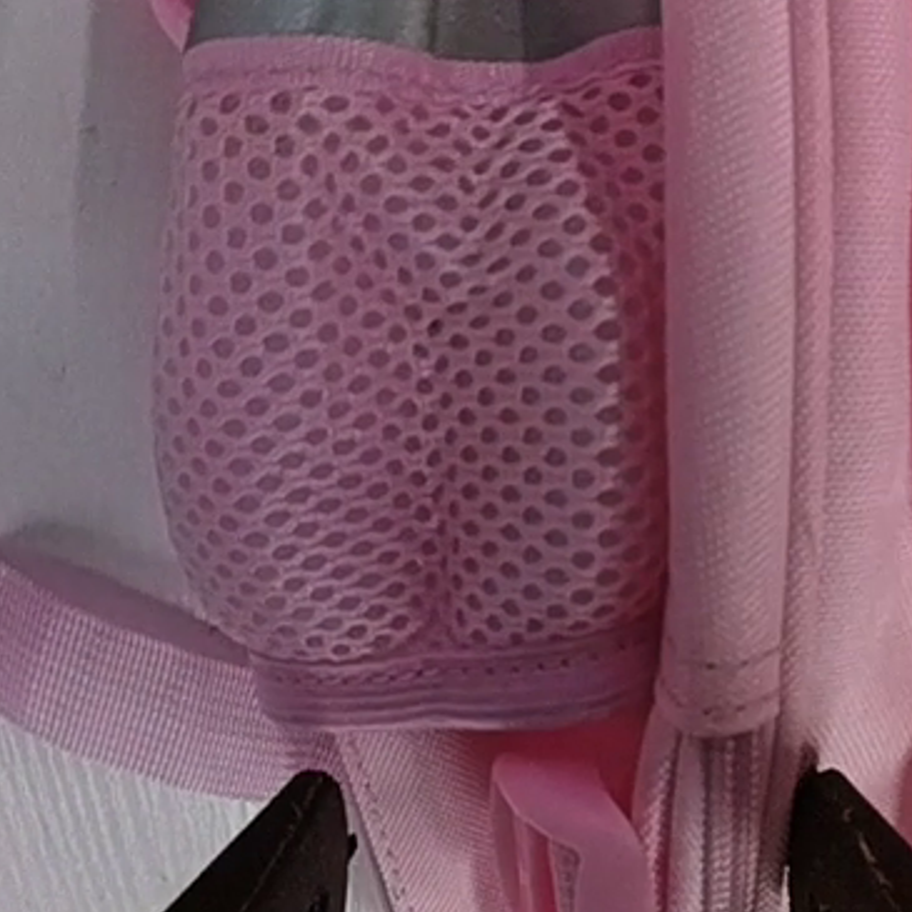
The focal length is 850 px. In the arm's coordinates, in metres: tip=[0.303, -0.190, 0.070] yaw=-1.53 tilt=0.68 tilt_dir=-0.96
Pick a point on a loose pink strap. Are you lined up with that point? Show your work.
Loose pink strap: at (28, 645)
Spot straight below the gripper: (581, 807)
Error right in the picture ≈ -0.063 m
Error up in the picture ≈ 0.007 m
Picture right, in the arm's axes = (cos(yaw), sin(yaw)) = (cos(-1.53), sin(-1.53)) = (0.041, -0.999)
Picture up, in the arm's axes = (-sin(yaw), cos(yaw)) = (0.999, 0.041)
Move = error right × picture right + error up × picture up = -0.063 × (0.041, -0.999) + 0.007 × (0.999, 0.041) = (0.004, 0.063) m
New position = tip + move = (0.303, -0.190) + (0.004, 0.063) = (0.307, -0.127) m
Length of the move = √(0.004² + 0.063²) = 0.063 m
Lined up (within 0.02 m)? 0.063 ≥ 0.02, so no
